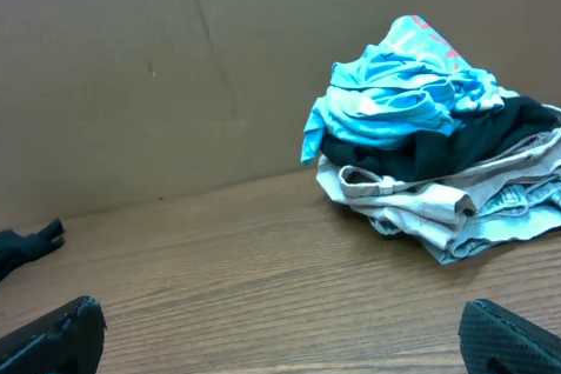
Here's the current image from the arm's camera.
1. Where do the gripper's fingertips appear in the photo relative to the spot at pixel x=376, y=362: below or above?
above
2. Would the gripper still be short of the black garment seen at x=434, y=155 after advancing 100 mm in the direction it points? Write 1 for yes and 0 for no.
1
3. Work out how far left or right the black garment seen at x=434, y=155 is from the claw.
right: 136 mm
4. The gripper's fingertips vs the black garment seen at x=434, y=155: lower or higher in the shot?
lower
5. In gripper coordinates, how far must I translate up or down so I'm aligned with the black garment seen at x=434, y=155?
down: 52 mm
